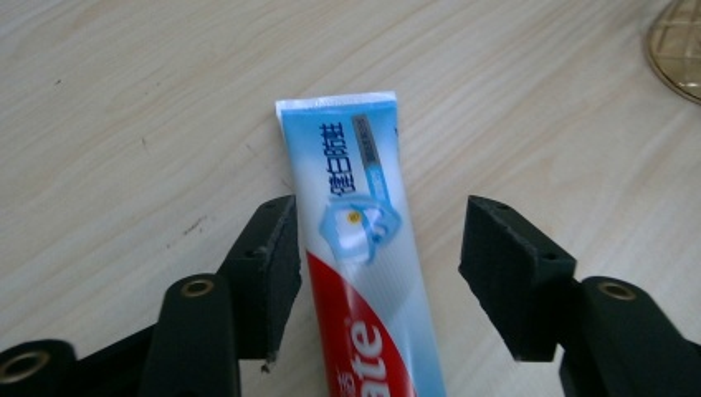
### I'd like to know which is nearer the camera: the toothpaste tube at column 364, row 265 or the spot at column 592, row 346.
Looks like the spot at column 592, row 346.

### I'd like to know which is nearer the camera: the spot at column 260, row 144 or the spot at column 252, row 308.
Looks like the spot at column 252, row 308.

### I'd like to know which is nearer the camera: the spot at column 523, row 320 or the spot at column 688, row 227.
Looks like the spot at column 523, row 320.

### how far away is the spot at column 141, row 202 from the camera in this shot
Approximately 16.4 centimetres.

### How far is the spot at column 306, row 111 from where the picture was taken?
It's roughly 15.8 centimetres from the lens.

